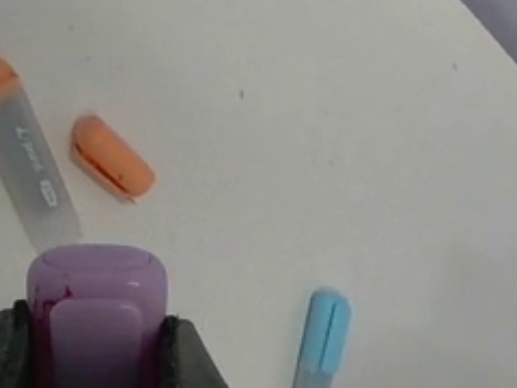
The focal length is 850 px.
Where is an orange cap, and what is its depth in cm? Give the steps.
Location: (115, 164)
Edges: (75, 126), (142, 193)
Span in pixels = √((142 - 75)² + (193 - 126)²) = 95 px
Real span ≈ 4.3 cm
Depth = focal length · real span / span in pixels = 850 · 4.3 / 95 = 38.5 cm
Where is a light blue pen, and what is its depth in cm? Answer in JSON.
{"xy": [330, 313], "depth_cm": 48.6}
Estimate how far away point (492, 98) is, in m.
0.577
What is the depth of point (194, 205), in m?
0.433
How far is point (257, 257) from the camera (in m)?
0.464
